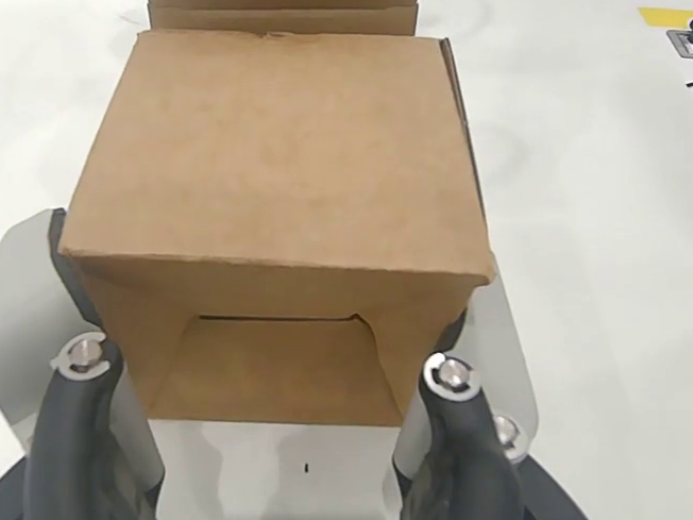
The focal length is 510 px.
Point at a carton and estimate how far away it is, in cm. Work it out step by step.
Position in the image: (277, 167)
Edge pixels: (66, 220), (487, 233)
Span in pixels = √((487 - 66)² + (233 - 220)²) = 421 px
Physical span ≈ 8.0 cm
Distance = focal length · physical span / span in pixels = 510 · 8.0 / 421 = 9.7 cm
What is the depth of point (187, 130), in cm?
11.3
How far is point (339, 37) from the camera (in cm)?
13.6
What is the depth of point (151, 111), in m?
0.117
